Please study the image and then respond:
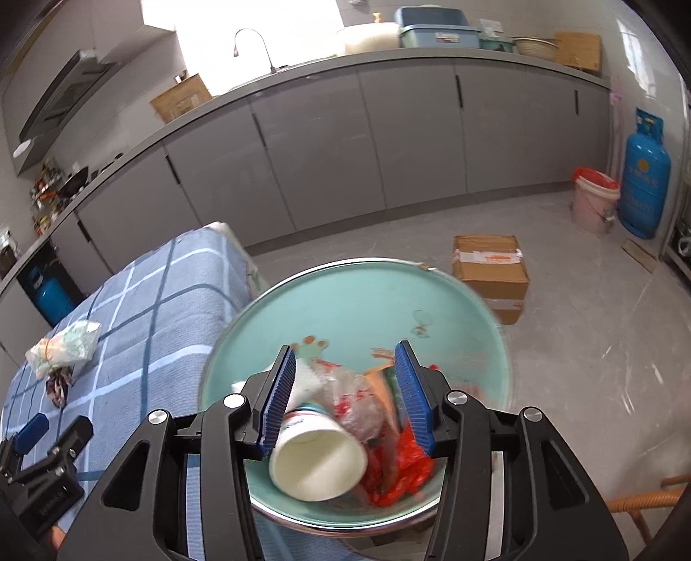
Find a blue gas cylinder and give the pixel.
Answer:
(646, 173)

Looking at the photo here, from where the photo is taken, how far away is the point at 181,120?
0.793m

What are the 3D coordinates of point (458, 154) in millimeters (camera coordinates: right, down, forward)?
(517, -571, 1003)

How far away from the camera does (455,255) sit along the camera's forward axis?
2.360 ft

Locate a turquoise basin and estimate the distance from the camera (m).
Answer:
(359,302), 0.263 m

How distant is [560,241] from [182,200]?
170.3cm

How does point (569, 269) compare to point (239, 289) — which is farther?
point (569, 269)

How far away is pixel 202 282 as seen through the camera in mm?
292

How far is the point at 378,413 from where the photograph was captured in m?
0.231

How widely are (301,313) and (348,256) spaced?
874mm

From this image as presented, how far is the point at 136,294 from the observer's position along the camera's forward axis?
12.46 inches

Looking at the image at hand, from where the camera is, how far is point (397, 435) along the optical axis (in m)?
0.237

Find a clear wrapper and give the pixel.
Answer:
(359, 401)

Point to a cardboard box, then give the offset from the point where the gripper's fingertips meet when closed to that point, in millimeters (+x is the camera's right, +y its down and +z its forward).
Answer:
(490,272), offset (389, -65, 495)

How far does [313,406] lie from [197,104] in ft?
5.218

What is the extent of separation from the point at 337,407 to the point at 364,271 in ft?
0.418

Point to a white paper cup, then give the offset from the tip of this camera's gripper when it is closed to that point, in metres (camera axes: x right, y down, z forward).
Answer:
(320, 462), offset (-0.016, 0.086, 0.023)

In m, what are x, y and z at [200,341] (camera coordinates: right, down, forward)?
(-0.129, 0.052, 0.214)

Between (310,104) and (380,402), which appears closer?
(380,402)

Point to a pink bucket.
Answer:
(594, 201)

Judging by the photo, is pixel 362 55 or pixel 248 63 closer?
pixel 362 55

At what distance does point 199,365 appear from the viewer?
0.628 ft

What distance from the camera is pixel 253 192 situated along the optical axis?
105.8cm
